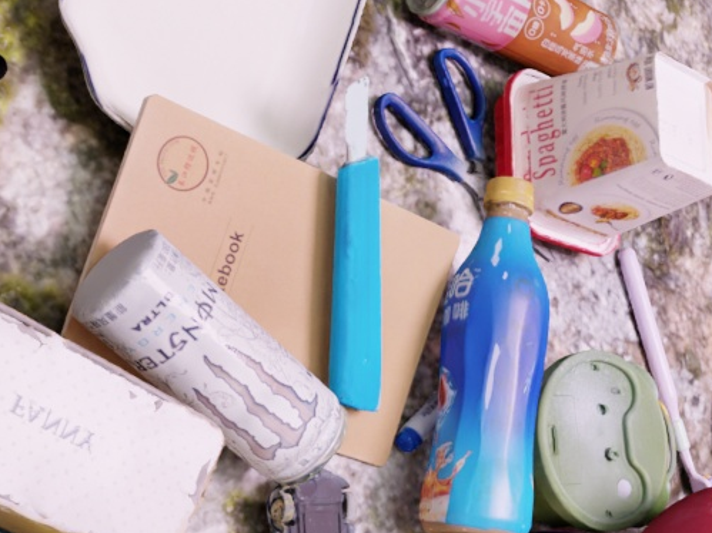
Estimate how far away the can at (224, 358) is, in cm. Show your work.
Edges: (100, 259), (330, 460)
Real size across the line of sight ≈ 15.5 cm
Size in pixels = √((330 - 100)² + (460 - 259)²) = 305 px
Focal length ≈ 1310 px
Depth = focal length · real size / size in pixels = 1310 · 15.5 / 305 = 66.6 cm
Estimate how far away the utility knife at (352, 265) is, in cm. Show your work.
Edges: (356, 81), (354, 409)
Real size across the line of sight ≈ 18.3 cm
Size in pixels = √((356 - 354)² + (409 - 81)²) = 328 px
Depth = focal length · real size / size in pixels = 1310 · 18.3 / 328 = 73.1 cm
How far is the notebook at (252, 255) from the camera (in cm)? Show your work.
Edges: (104, 207), (423, 350)
Real size across the line of sight ≈ 19.2 cm
Size in pixels = √((423 - 104)² + (350 - 207)²) = 350 px
Depth = focal length · real size / size in pixels = 1310 · 19.2 / 350 = 71.9 cm
